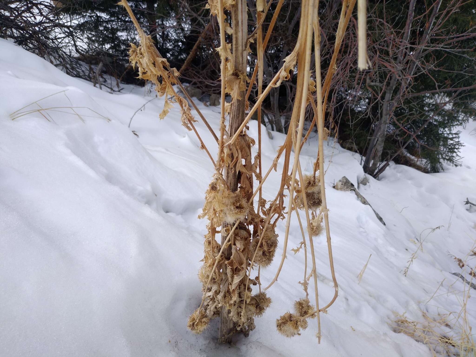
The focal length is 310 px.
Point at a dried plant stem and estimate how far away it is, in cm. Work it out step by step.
Position in the image: (321, 155)
Edge pixels: (316, 17), (328, 305)
Span in pixels = √((328 − 316)² + (305 − 17)²) = 288 px
Actual span ≈ 45.0 cm
Depth = focal length × actual span / span in pixels = 310 × 45.0 / 288 = 48.4 cm
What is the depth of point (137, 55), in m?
0.617
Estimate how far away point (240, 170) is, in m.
0.717
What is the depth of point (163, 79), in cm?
64.1
